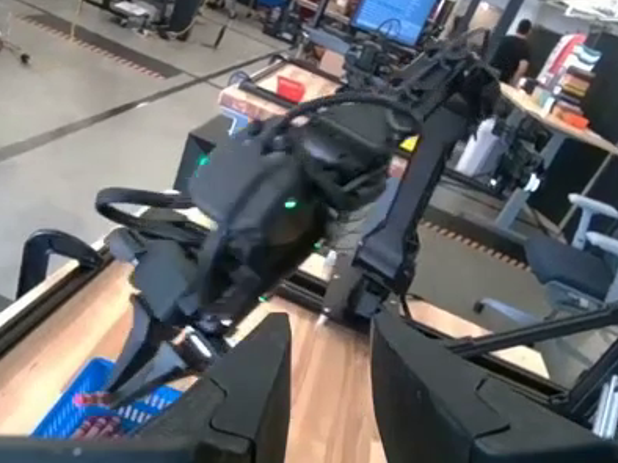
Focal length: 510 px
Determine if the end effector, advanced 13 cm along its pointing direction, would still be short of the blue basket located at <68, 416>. Yes.
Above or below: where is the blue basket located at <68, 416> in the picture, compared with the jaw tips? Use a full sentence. In the picture, the blue basket located at <68, 416> is below the jaw tips.
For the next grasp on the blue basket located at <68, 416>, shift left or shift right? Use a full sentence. Relative to the end effector, the blue basket located at <68, 416> falls on the left.
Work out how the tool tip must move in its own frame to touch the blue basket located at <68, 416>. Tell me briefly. Go 21.0 cm left, 24.1 cm down and 28.0 cm forward.
